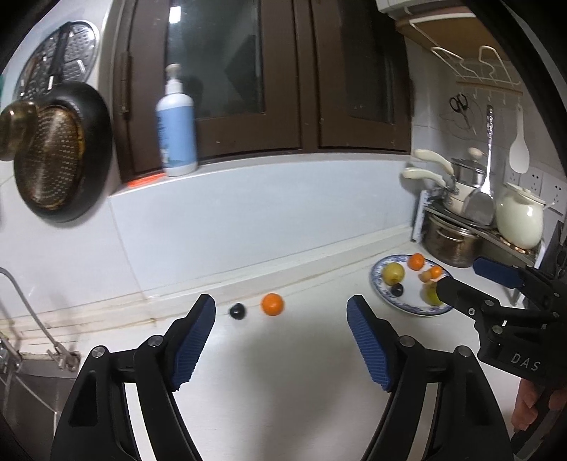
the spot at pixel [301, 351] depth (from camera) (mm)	296
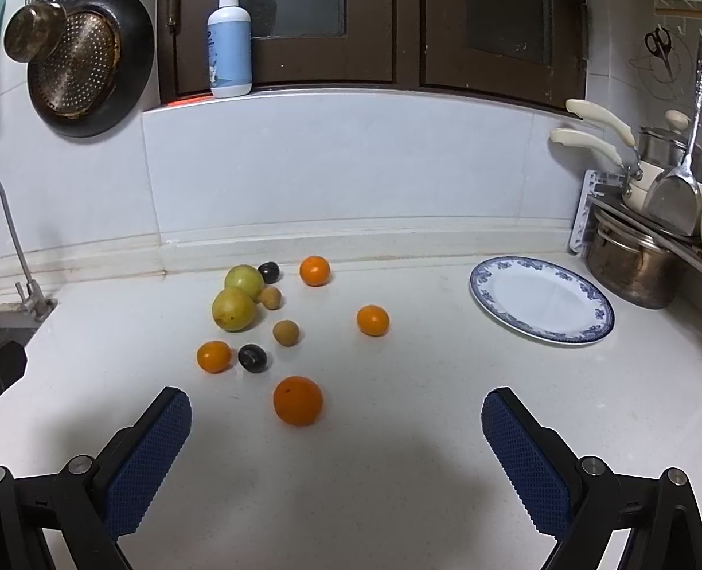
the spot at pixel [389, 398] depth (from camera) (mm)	296
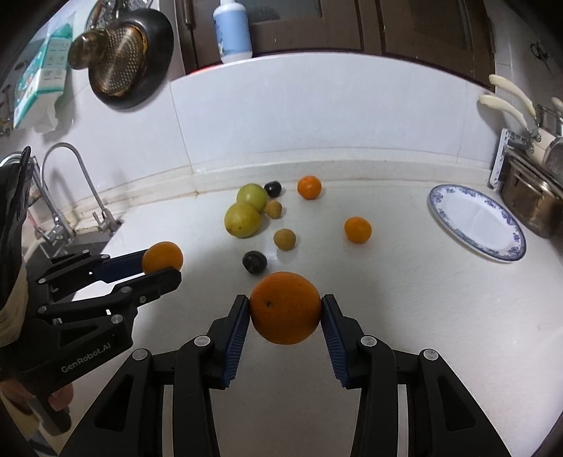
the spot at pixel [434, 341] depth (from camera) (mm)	150
